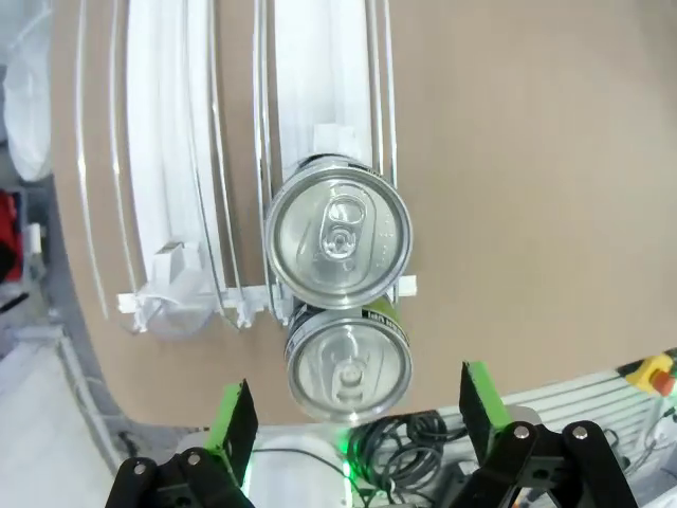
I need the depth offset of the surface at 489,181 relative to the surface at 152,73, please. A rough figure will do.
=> ~5 centimeters
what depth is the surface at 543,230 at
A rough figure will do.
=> ~30 centimeters
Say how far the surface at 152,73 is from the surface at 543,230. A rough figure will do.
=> ~34 centimeters
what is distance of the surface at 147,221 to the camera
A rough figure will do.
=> ~26 centimeters
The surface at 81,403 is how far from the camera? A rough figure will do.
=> ~131 centimeters
